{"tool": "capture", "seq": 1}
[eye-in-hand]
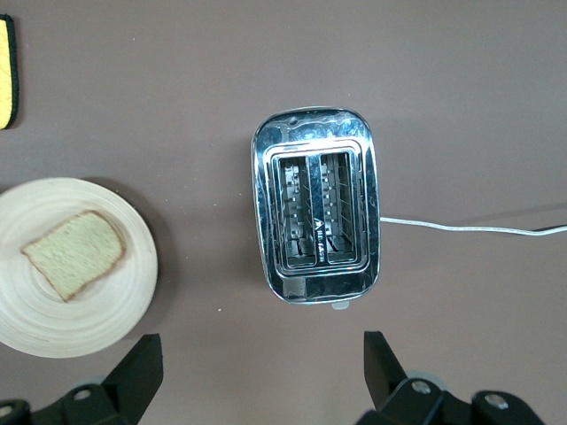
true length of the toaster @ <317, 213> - 242 mm
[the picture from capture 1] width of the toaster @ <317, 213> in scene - 153 mm
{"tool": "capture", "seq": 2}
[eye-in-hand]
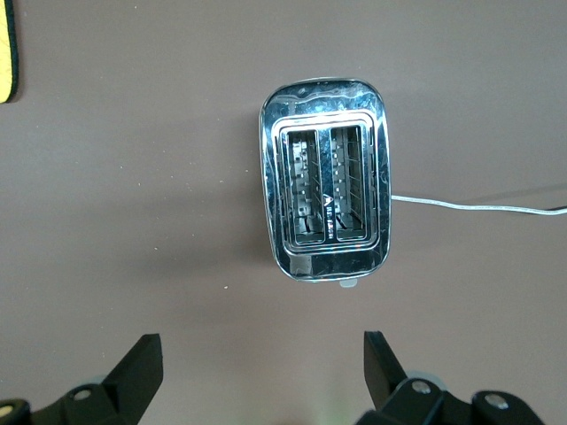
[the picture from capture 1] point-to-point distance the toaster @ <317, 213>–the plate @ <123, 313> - 419 mm
